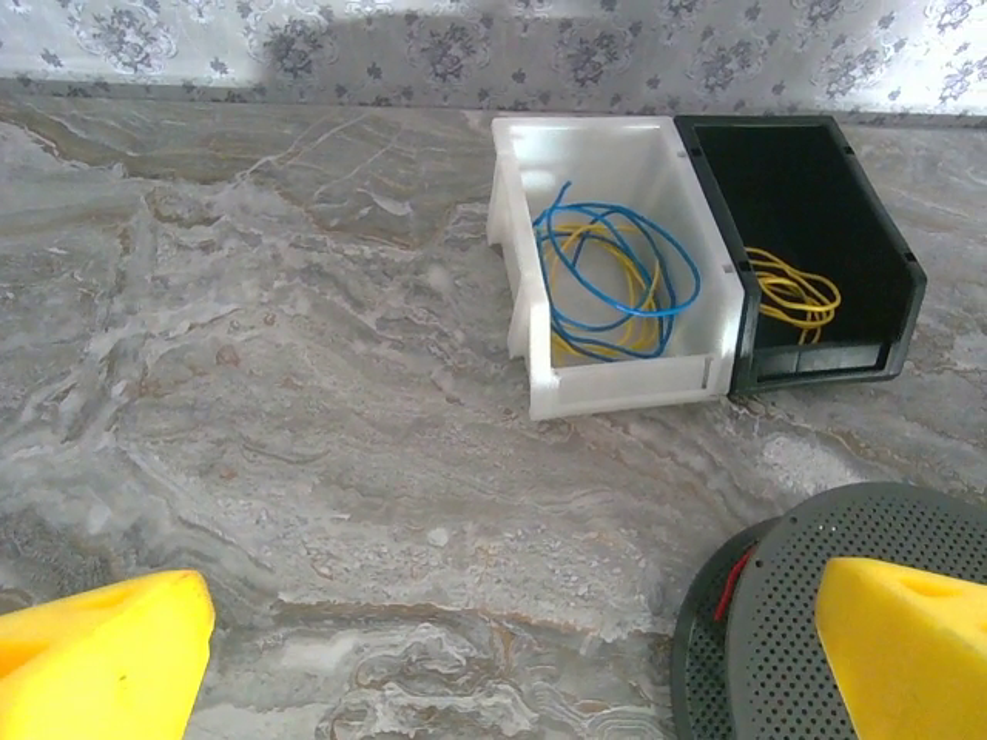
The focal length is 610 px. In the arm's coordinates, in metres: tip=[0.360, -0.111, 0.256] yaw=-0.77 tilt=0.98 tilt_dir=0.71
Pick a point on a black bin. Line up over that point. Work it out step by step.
Black bin: pixel (790, 193)
Going straight down, the gripper lands at: (442, 681)
Gap right in the image: about 0.238 m
Gap up in the image: about 0.323 m
Image right, in the arm's axes = (cos(yaw), sin(yaw)) = (cos(-0.77), sin(-0.77)) = (0.718, -0.696)
Image up, in the arm's axes = (-sin(yaw), cos(yaw)) = (0.696, 0.718)
Move = gap right * image right + gap up * image up = 0.238 * (0.718, -0.696) + 0.323 * (0.696, 0.718) = (0.396, 0.066) m
Goal = tip + move = (0.360, -0.111) + (0.396, 0.066) = (0.756, -0.045) m
Length of the move = sqrt(0.396^2 + 0.066^2) = 0.401 m
Lined up already (within 0.02 m)? 0.401 >= 0.02, so no
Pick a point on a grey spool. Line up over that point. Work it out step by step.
Grey spool: pixel (782, 689)
Going straight down, the gripper lands at: (442, 681)
Gap right in the image: about 0.141 m
Gap up in the image: about -0.006 m
Image right, in the arm's axes = (cos(yaw), sin(yaw)) = (cos(-0.77), sin(-0.77)) = (0.718, -0.696)
Image up, in the arm's axes = (-sin(yaw), cos(yaw)) = (0.696, 0.718)
Move = gap right * image right + gap up * image up = 0.141 * (0.718, -0.696) + (-0.006) * (0.696, 0.718) = (0.097, -0.102) m
Goal = tip + move = (0.360, -0.111) + (0.097, -0.102) = (0.457, -0.213) m
Length of the move = sqrt(0.097^2 + (-0.102)^2) = 0.141 m
Lined up already (within 0.02 m)? 0.141 >= 0.02, so no
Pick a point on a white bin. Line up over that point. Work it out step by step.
White bin: pixel (628, 162)
Going straight down, the gripper lands at: (442, 681)
Gap right in the image: about 0.105 m
Gap up in the image: about 0.310 m
Image right, in the arm's axes = (cos(yaw), sin(yaw)) = (cos(-0.77), sin(-0.77)) = (0.718, -0.696)
Image up, in the arm's axes = (-sin(yaw), cos(yaw)) = (0.696, 0.718)
Move = gap right * image right + gap up * image up = 0.105 * (0.718, -0.696) + 0.310 * (0.696, 0.718) = (0.291, 0.150) m
Goal = tip + move = (0.360, -0.111) + (0.291, 0.150) = (0.651, 0.039) m
Length of the move = sqrt(0.291^2 + 0.150^2) = 0.327 m
Lined up already (within 0.02 m)? 0.327 >= 0.02, so no
